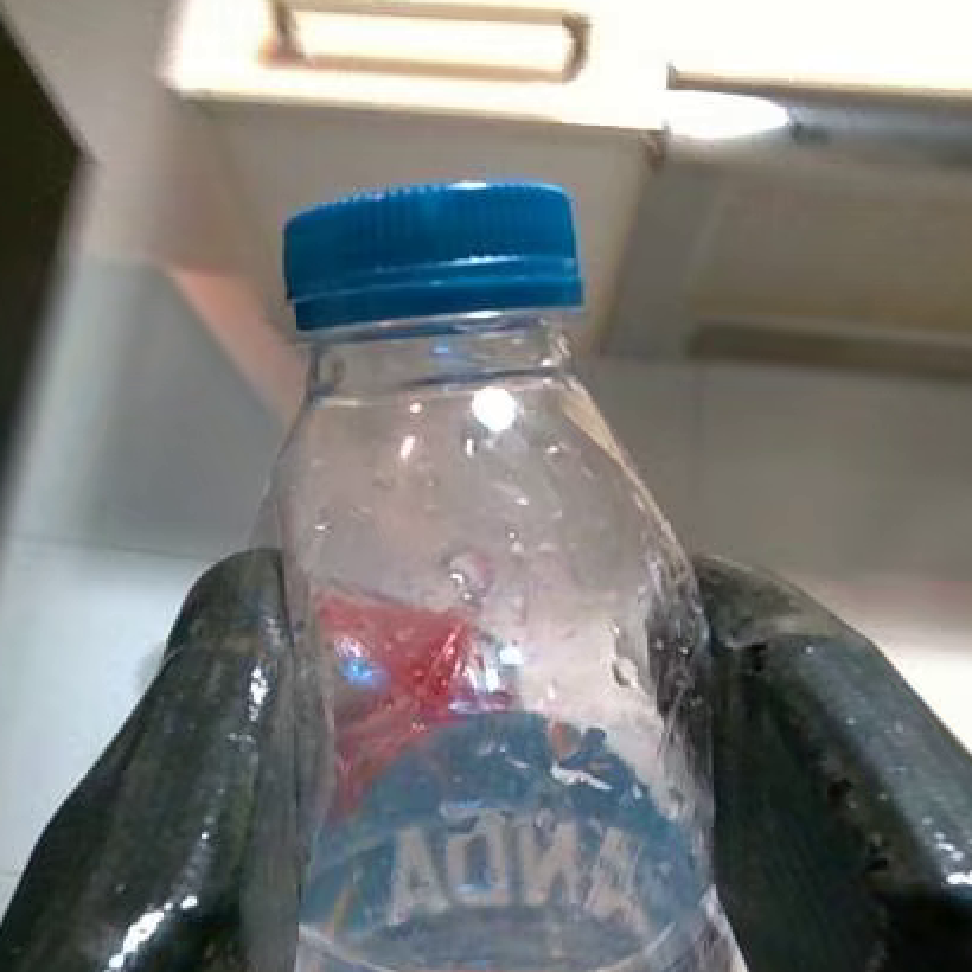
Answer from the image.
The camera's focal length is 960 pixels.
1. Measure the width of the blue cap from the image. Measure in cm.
About 1.1 centimeters
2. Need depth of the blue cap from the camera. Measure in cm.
About 8.1 centimeters
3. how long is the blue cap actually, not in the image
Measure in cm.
About 2.7 centimeters
